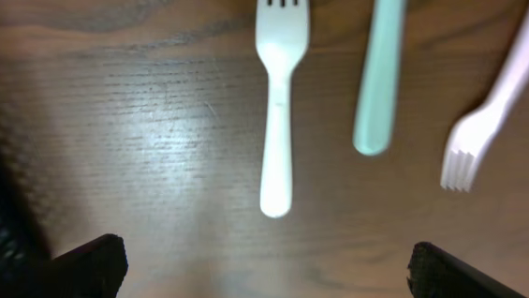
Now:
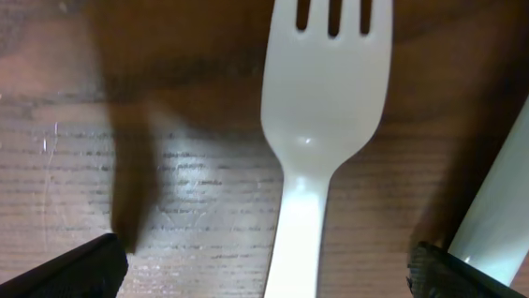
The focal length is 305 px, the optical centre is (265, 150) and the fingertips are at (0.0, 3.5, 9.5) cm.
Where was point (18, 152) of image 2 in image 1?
[135, 75]
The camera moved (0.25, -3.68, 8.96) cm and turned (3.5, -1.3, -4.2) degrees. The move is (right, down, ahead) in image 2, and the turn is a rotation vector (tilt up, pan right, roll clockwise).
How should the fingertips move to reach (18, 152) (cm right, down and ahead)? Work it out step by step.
Match in image 1: (135, 75)
Lens distortion: small
Without the rotation = (135, 75) rotated by (-3.5, 1.3, 4.2) degrees = (150, 86)
Parallax in x = 150 − 18 = 132 px
Pixels from centre = 150 − 265 = -115 px
Depth = (focal length × move right − pixels from centre × move ahead) ÷ parallax = (305 × 0.25 − (-115) × 8.96) ÷ 132 = (76.25 − (-1030.4)) ÷ 132 = 1106.65 ÷ 132 = 8.4 cm
Right of the camera = (x − centre x) × depth ÷ focal length = (18 − 265) × 8.4 ÷ 305 = -6.8 cm
Down from the camera = (y − centre y) × depth ÷ focal length = (152 − 150) × 8.4 ÷ 305 = 0.1 cm
Offset = (right, down, depth) − fingertips = (-6.8, 0.1, 8.4) − (0.0, 3.5, 9.5) = (-6.8, -3.4, -1.1) cm
Would closing now pinch that exact spot? no
